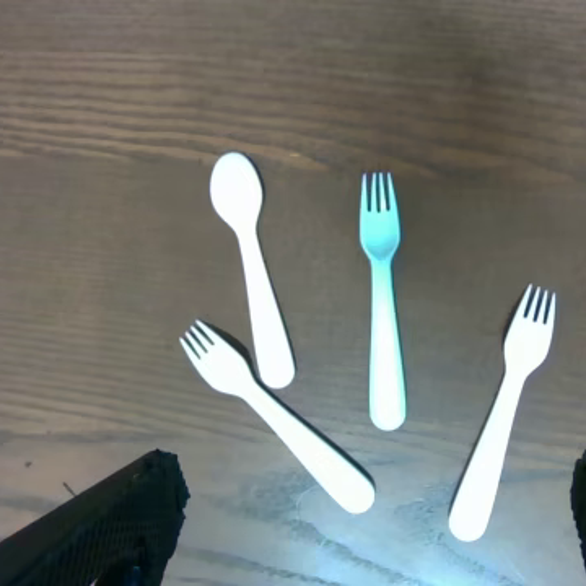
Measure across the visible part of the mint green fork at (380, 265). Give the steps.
Real span ≈ 16.4 cm
Edge pixels: (378, 173), (386, 430)
Span in pixels = √((386 - 378)² + (430 - 173)²) = 257 px
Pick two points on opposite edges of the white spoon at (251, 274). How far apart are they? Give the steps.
Real span ≈ 16.0 cm
Edge pixels: (229, 153), (273, 388)
Span in pixels = √((273 - 229)² + (388 - 153)²) = 239 px
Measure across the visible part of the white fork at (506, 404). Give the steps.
Real span ≈ 16.0 cm
Edge pixels: (462, 540), (544, 291)
Span in pixels = √((544 - 462)² + (540 - 291)²) = 262 px
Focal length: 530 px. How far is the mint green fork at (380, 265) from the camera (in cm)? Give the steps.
Distance from the camera = focal length · real span / span in pixels = 530 · 16.4 / 257 = 33.8 cm
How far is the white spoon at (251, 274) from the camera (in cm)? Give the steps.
Distance from the camera = focal length · real span / span in pixels = 530 · 16.0 / 239 = 35.5 cm
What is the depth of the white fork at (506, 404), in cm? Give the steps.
Distance from the camera = focal length · real span / span in pixels = 530 · 16.0 / 262 = 32.4 cm
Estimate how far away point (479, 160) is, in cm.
34.6
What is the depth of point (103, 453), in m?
0.339
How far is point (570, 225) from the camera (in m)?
0.337
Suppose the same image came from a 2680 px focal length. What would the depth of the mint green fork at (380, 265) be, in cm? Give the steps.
Distance from the camera = focal length · real span / span in pixels = 2680 · 16.4 / 257 = 171.0 cm
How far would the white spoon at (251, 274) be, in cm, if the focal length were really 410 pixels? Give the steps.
Distance from the camera = focal length · real span / span in pixels = 410 · 16.0 / 239 = 27.4 cm
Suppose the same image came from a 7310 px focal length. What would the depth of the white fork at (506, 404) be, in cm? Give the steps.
Distance from the camera = focal length · real span / span in pixels = 7310 · 16.0 / 262 = 446.4 cm
